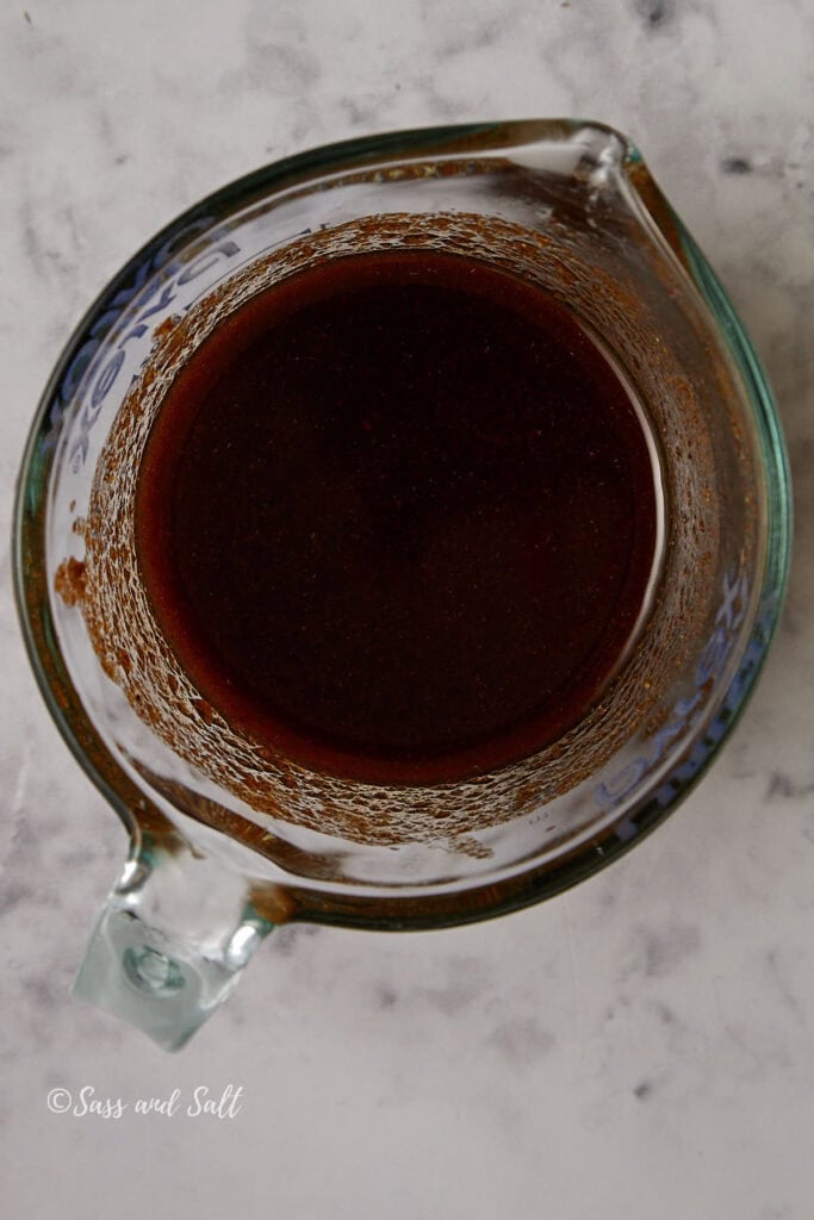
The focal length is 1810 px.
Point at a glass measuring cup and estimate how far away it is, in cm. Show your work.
Pixel: (353, 831)
Edges: (141, 1021), (623, 143)
Span in pixels = sqrt((623 - 141)**2 + (1021 - 143)**2) = 1002 px
True span ~ 16.7 cm
Distance from the camera = focal length * true span / span in pixels = 1810 * 16.7 / 1002 = 30.2 cm
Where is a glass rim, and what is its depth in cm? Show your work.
Pixel: (769, 589)
Edges: (135, 832), (641, 161)
Span in pixels = sqrt((641 - 135)**2 + (832 - 161)**2) = 840 px
True span ~ 13.7 cm
Distance from the camera = focal length * true span / span in pixels = 1810 * 13.7 / 840 = 29.5 cm
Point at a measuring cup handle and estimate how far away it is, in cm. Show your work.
Pixel: (168, 941)
Edges: (132, 1024), (207, 858)
Span in pixels = sqrt((207 - 132)**2 + (1024 - 858)**2) = 182 px
True span ~ 3.0 cm
Distance from the camera = focal length * true span / span in pixels = 1810 * 3.0 / 182 = 29.8 cm
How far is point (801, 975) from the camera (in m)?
0.352
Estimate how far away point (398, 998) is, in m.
0.358
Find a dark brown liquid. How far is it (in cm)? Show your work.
Pixel: (399, 518)
Edges: (377, 255), (421, 778)
Span in pixels = sqrt((421 - 377)**2 + (778 - 255)**2) = 525 px
True span ~ 9.5 cm
Distance from the camera = focal length * true span / span in pixels = 1810 * 9.5 / 525 = 32.8 cm
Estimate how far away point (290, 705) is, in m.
0.332
